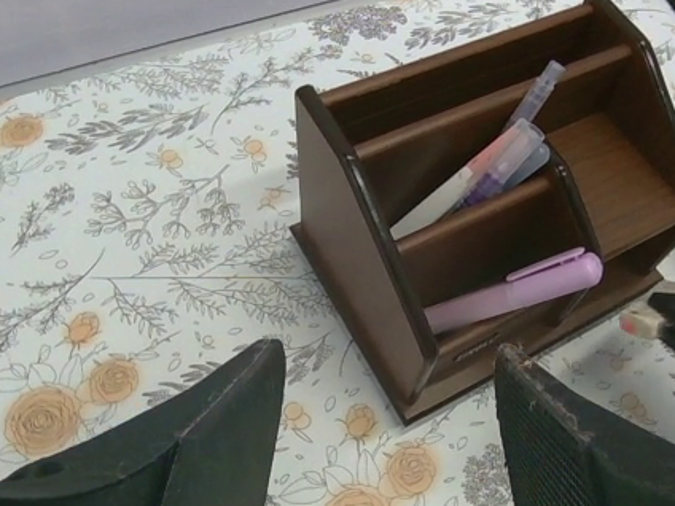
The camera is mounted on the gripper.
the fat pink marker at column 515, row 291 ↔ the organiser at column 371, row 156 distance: 3.9 in
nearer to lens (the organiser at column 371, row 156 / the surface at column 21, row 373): the organiser at column 371, row 156
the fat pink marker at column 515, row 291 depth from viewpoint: 12.1 in
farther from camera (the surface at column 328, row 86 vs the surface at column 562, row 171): the surface at column 328, row 86
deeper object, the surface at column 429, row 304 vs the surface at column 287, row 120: the surface at column 287, row 120
